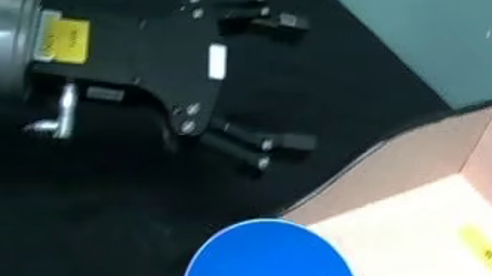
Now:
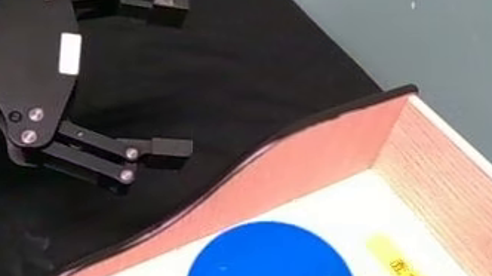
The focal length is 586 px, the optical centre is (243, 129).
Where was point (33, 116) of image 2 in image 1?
[191, 110]
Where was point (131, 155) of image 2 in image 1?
[266, 146]
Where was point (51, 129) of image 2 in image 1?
[204, 121]
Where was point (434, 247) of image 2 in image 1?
out of view
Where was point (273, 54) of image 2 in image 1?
[355, 77]
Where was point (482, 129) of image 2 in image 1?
out of view
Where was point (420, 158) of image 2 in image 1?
out of view
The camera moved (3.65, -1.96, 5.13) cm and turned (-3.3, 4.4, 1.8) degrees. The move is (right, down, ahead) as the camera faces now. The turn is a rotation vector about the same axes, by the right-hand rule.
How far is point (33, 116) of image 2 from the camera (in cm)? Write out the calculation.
Same point in image 1: (191, 110)
Lens distortion: small
Without the rotation = (191, 110) rotated by (3.3, -4.4, -1.8) degrees = (144, 78)
Shift in x = 144 − 33 = 111 px
Pixels from centre = 144 − 243 = -99 px
Depth = (focal length × move right − pixels from centre × move ahead) ÷ shift = (586 × 3.65 − (-99) × 5.13) ÷ 111 = (2138.9 − (-507.87)) ÷ 111 = 2646.77 ÷ 111 = 23.8 cm
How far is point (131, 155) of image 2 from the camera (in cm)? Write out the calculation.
Same point in image 1: (266, 146)
Lens distortion: small
Without the rotation = (266, 146) rotated by (3.3, -4.4, -1.8) degrees = (221, 112)
Shift in x = 221 − 131 = 90 px
Pixels from centre = 221 − 243 = -22 px
Depth = (focal length × move right − pixels from centre × move ahead) ÷ shift = (586 × 3.65 − (-22) × 5.13) ÷ 90 = (2138.9 − (-112.86)) ÷ 90 = 2251.76 ÷ 90 = 25.0 cm
